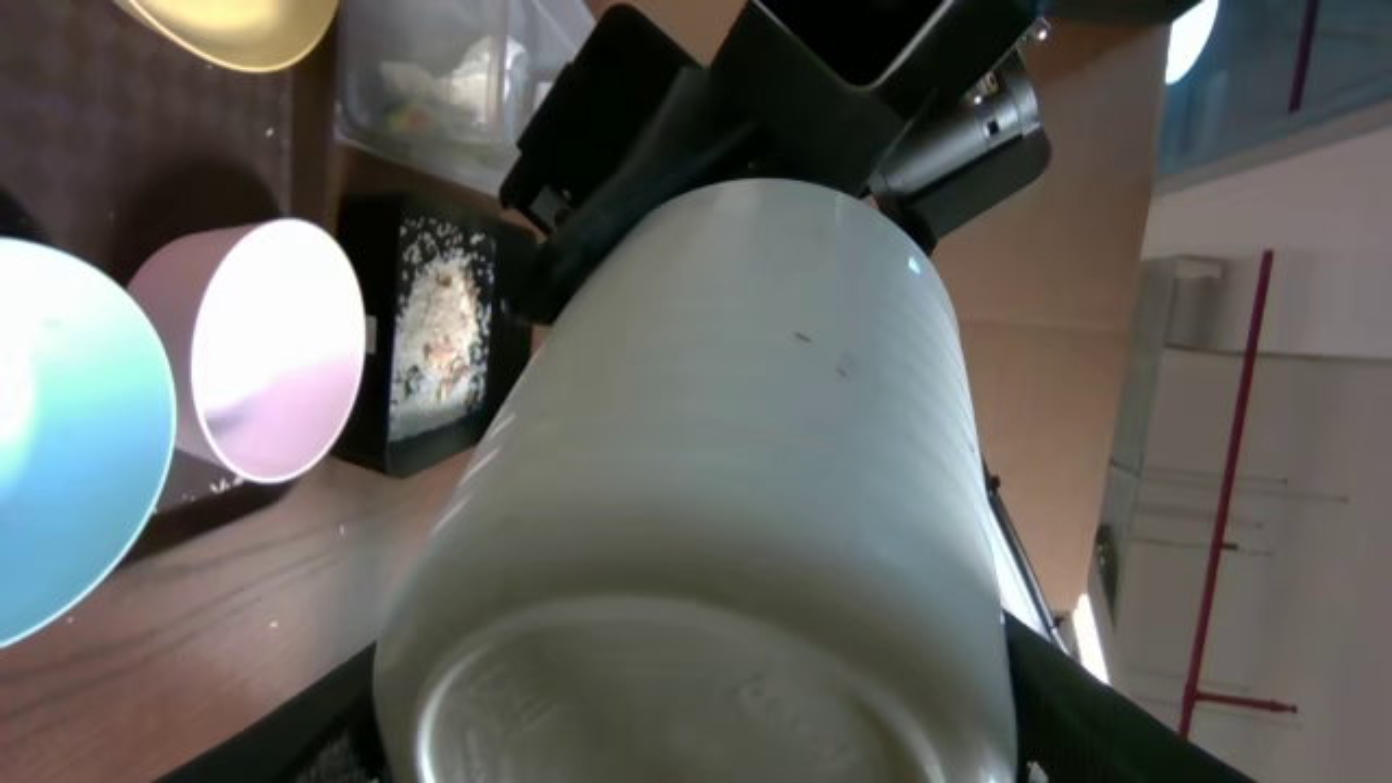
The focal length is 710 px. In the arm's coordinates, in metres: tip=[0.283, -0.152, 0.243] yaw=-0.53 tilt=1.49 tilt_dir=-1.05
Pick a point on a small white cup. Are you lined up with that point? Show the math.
Small white cup: pixel (718, 436)
Where the gripper would land if lowered straight down: left of the picture
Offset right in the picture ~ 0.008 m
Offset up in the picture ~ 0.041 m
Picture right, in the arm's axes = (cos(yaw), sin(yaw)) = (cos(-0.53), sin(-0.53)) = (0.863, -0.506)
Picture up, in the arm's axes = (-sin(yaw), cos(yaw)) = (0.506, 0.863)
Move = offset right * picture right + offset up * picture up = 0.008 * (0.863, -0.506) + 0.041 * (0.506, 0.863) = (0.028, 0.031) m
Goal = tip + move = (0.283, -0.152) + (0.028, 0.031) = (0.311, -0.121) m
Distance to move = sqrt(0.028**2 + 0.031**2) = 0.042 m
Lined up (within 0.02 m)? 0.042 >= 0.02, so no
